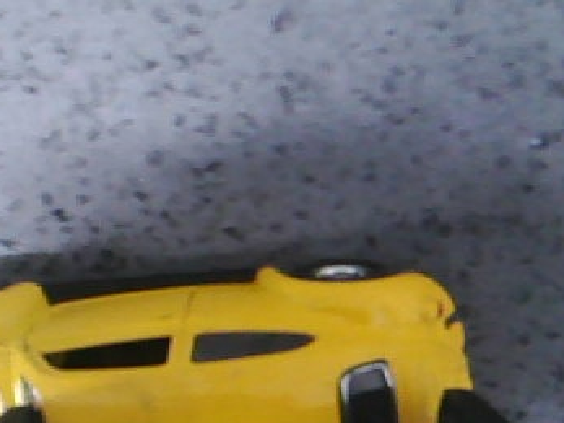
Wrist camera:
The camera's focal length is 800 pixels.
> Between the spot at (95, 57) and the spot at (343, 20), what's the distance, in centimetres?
~4.4 centimetres.
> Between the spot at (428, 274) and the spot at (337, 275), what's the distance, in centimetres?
~2.0 centimetres.
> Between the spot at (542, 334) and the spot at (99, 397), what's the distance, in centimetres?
~8.6 centimetres.
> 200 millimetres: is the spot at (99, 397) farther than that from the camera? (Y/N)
N.
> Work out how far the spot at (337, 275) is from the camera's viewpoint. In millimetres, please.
~140 millimetres.
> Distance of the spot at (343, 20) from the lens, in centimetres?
~14.3 centimetres.
